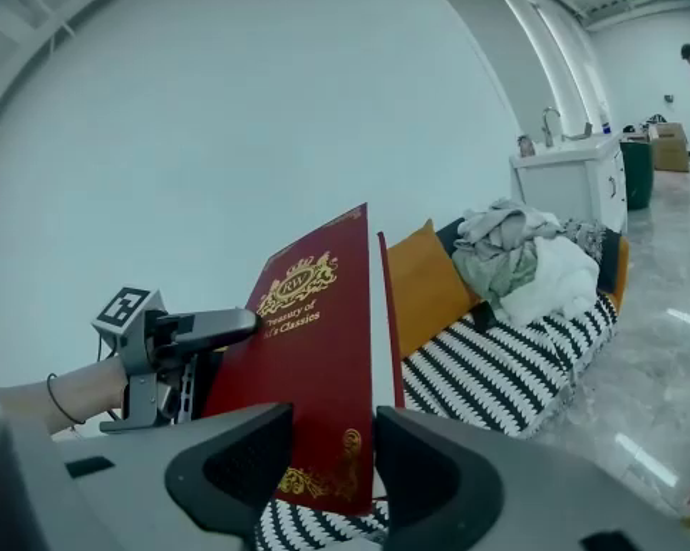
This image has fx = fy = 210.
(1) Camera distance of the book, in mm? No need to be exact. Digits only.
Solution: 118
